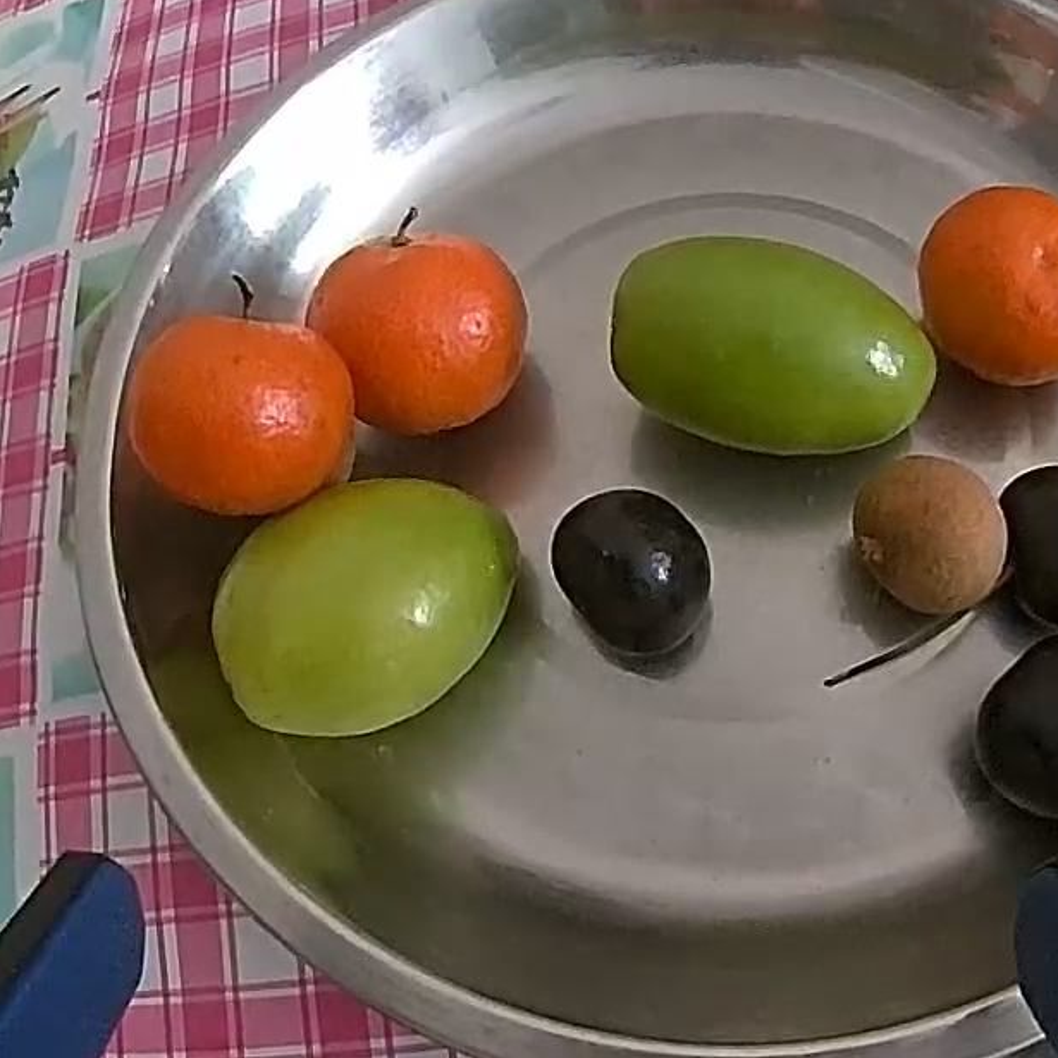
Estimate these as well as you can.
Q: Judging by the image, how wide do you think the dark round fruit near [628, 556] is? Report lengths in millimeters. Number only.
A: 24
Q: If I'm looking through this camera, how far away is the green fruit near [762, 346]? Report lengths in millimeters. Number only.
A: 169
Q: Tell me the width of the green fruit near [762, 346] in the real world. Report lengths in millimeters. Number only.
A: 36
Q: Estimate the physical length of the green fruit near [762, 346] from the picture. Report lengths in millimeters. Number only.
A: 56
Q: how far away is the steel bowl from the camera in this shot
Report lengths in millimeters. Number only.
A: 166
